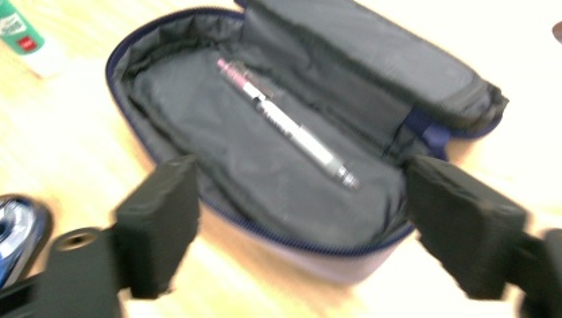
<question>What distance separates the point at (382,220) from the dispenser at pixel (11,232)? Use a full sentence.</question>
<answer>Measured in 3D, the distance from the point at (382,220) to the dispenser at pixel (11,232) is 225 mm.</answer>
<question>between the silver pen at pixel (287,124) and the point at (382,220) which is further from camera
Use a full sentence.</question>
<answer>Of the silver pen at pixel (287,124) and the point at (382,220), the camera is farther from the silver pen at pixel (287,124).</answer>
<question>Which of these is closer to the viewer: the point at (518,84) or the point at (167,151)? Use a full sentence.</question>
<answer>Between the point at (518,84) and the point at (167,151), the one closer to the camera is the point at (167,151).</answer>
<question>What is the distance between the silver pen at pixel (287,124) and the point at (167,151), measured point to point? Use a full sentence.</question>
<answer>Going straight from the silver pen at pixel (287,124) to the point at (167,151) covers 82 mm.</answer>
